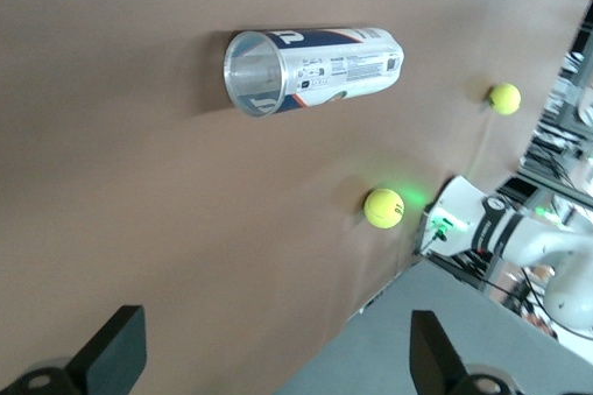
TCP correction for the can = 0.029 m to the right and 0.127 m up
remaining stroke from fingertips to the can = 0.268 m
